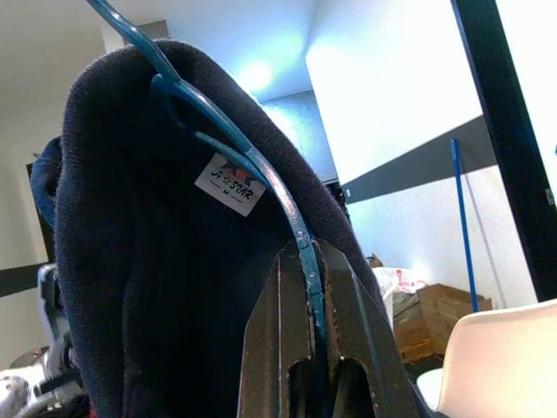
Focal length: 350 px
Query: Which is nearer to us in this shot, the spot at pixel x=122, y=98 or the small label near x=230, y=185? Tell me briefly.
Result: The spot at pixel x=122, y=98 is in front.
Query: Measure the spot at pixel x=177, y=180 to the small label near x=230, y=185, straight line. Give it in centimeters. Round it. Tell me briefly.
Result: 2 centimeters or so.
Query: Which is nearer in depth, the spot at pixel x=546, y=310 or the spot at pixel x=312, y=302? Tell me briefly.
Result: The spot at pixel x=312, y=302 is nearer.
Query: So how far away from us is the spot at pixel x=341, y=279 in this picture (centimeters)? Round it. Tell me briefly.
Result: Close to 8 centimeters.
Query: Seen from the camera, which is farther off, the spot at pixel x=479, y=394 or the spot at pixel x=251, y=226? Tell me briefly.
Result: The spot at pixel x=479, y=394 is deeper.
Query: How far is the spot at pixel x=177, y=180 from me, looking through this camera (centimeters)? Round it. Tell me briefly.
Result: Roughly 14 centimeters from the viewpoint.
